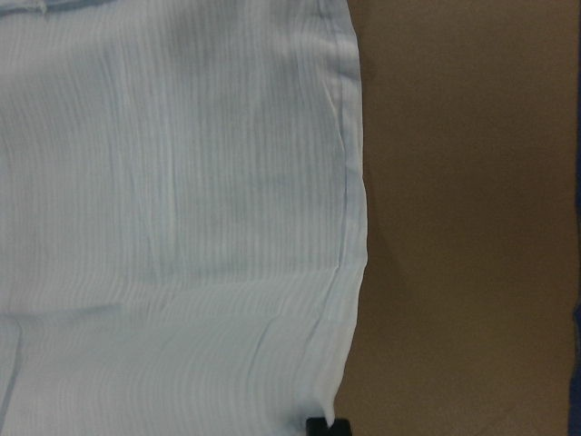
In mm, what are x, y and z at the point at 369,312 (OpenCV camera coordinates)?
(49, 61, 267)

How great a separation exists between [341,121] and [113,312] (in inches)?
8.11

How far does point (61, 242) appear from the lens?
303 mm

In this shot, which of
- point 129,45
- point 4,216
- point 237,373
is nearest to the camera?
point 237,373

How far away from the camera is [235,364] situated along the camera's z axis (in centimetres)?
22.1

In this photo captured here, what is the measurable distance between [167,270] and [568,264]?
251 mm

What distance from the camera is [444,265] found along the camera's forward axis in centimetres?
25.7

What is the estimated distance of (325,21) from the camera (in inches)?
10.40

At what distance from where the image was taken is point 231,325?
25.9 centimetres

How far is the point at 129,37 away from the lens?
285 millimetres

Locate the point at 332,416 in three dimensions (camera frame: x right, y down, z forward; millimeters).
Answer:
(16, 77, 163)

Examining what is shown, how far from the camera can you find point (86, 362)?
28.5 centimetres

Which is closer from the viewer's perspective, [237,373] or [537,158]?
[237,373]

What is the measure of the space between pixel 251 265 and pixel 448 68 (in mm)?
174

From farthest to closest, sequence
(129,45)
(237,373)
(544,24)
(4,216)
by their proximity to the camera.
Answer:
(4,216) → (129,45) → (544,24) → (237,373)

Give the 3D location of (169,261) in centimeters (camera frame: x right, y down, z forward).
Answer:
(-8.4, 3.0, 28.8)

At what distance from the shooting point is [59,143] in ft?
0.987

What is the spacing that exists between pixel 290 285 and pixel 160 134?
13.5 centimetres

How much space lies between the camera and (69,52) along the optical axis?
294mm

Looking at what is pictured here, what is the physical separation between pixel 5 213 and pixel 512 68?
0.359 meters

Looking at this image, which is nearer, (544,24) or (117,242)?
(544,24)

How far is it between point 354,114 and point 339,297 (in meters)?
0.113

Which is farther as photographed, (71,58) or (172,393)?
(71,58)
